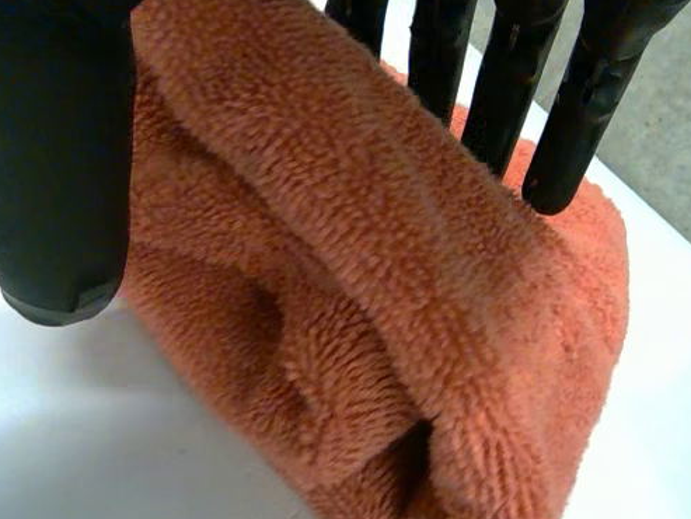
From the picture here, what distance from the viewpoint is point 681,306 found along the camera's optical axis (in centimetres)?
37.4

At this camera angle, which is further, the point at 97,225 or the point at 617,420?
the point at 617,420

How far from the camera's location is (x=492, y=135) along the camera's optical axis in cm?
14.4

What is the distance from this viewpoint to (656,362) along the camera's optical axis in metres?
0.28

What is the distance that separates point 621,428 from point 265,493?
162 millimetres

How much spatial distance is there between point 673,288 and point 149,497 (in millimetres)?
398

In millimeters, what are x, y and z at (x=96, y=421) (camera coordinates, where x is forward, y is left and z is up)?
(114, 52, -34)

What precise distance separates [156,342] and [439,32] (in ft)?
0.35

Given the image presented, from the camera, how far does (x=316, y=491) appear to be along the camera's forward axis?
0.12m

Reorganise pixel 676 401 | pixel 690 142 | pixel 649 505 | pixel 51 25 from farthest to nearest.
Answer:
1. pixel 690 142
2. pixel 676 401
3. pixel 649 505
4. pixel 51 25

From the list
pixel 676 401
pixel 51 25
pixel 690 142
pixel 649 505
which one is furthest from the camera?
pixel 690 142

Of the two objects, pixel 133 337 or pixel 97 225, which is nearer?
pixel 97 225

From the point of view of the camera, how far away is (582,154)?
0.13m

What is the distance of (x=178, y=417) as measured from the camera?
4.89 inches

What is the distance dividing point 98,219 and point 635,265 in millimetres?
388

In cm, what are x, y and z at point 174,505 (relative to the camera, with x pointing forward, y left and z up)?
(11.0, 3.4, -5.0)

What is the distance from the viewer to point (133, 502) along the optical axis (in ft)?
0.35

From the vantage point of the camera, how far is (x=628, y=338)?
28.5 centimetres

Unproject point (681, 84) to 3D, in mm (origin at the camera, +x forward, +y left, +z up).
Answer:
(537, -328, 170)

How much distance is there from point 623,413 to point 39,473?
0.22 meters

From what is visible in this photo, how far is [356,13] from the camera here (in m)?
0.14

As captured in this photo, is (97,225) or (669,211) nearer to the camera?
(97,225)

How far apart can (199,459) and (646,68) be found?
0.60m
